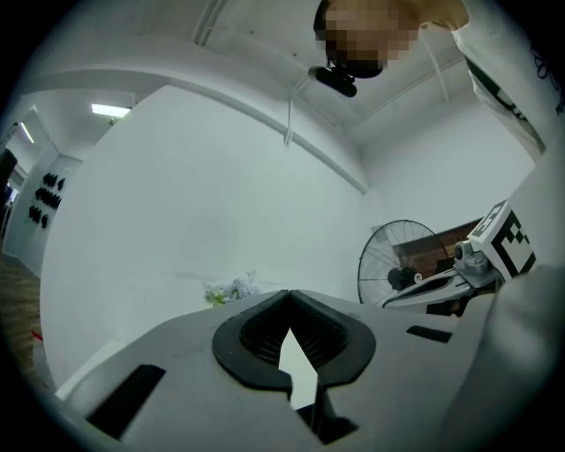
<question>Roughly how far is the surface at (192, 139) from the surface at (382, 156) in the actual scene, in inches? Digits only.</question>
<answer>88.0</answer>
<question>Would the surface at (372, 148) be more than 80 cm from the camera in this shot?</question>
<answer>Yes</answer>
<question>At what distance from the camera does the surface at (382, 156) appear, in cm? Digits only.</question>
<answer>156.5</answer>
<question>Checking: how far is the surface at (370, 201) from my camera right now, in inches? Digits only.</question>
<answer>58.5</answer>
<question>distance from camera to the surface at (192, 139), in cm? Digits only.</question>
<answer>50.6</answer>
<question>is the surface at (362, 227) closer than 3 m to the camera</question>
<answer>Yes</answer>
